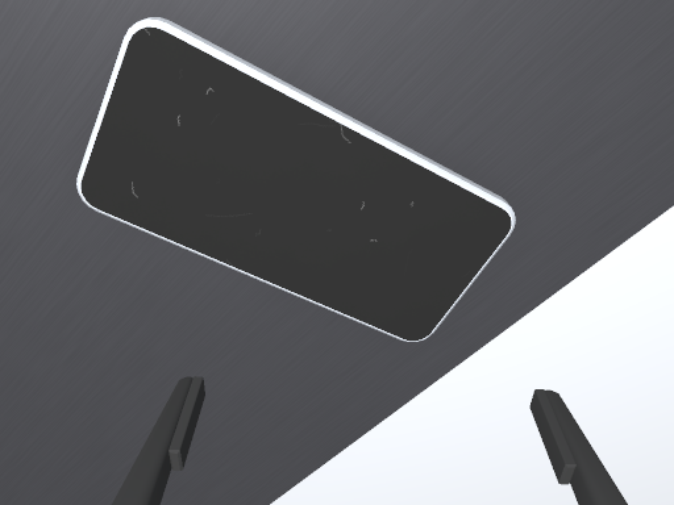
Seen from the wrist camera, the point at (666, 336) is offset from the fingertips by 14 cm to the right.
To center on the phone, the arm must translate left.
To grasp the point at (274, 190), the jaws have to slide left.
Looking through the wrist camera, the vertical separation between the gripper's forward line and the phone is 2 cm up.
Aligning the claw with the point at (137, 37) in the gripper's frame takes 7 cm to the left and 7 cm up.
